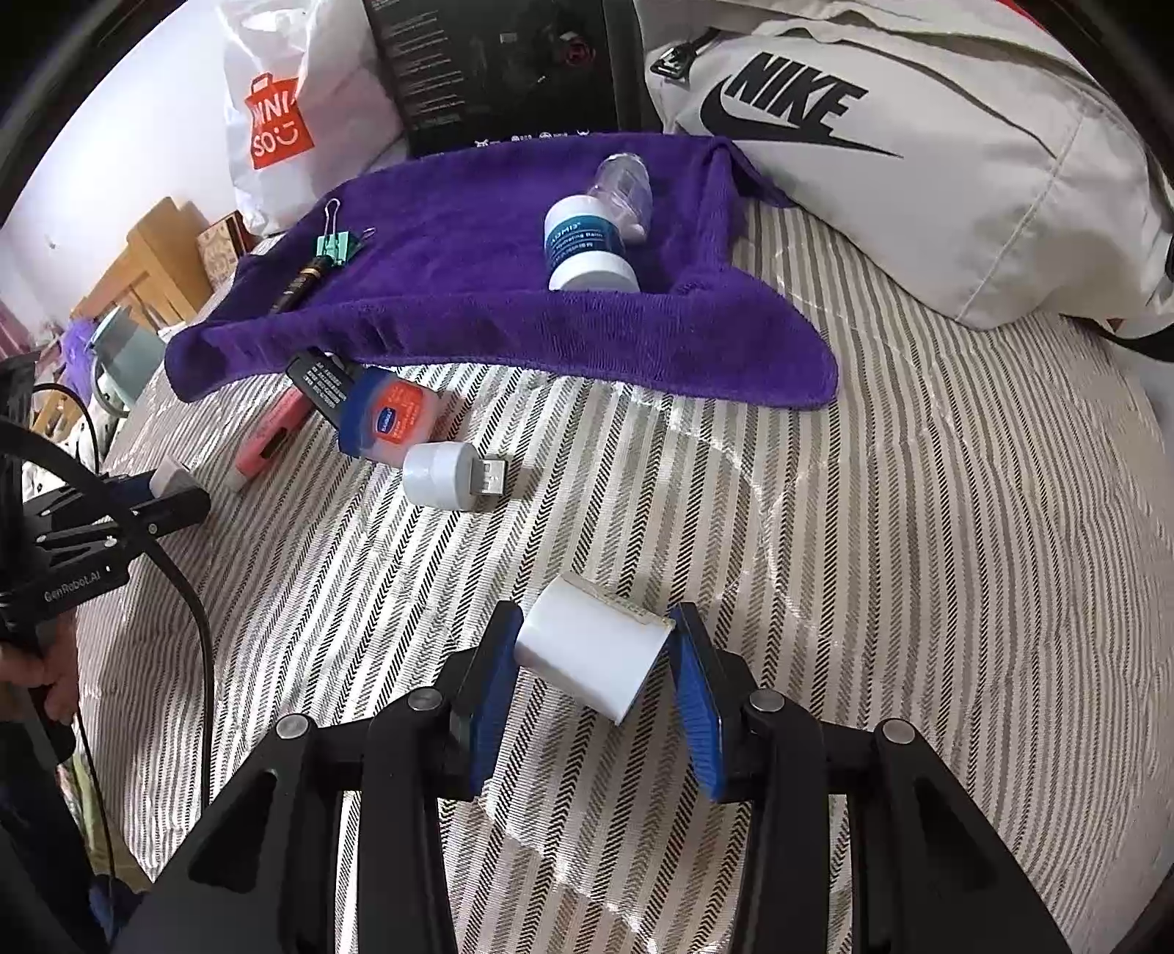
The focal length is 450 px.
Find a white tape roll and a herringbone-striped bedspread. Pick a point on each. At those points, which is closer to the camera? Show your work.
White tape roll: at (593, 643), depth: about 9.9 cm
Herringbone-striped bedspread: at (947, 548), depth: about 12.3 cm
Compare the depths: 9.9 < 12.3
Closer to the camera: white tape roll
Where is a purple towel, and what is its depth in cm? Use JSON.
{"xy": [450, 276], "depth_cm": 22.0}
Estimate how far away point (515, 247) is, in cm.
22.5
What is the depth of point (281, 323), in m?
0.181
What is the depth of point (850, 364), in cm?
16.4
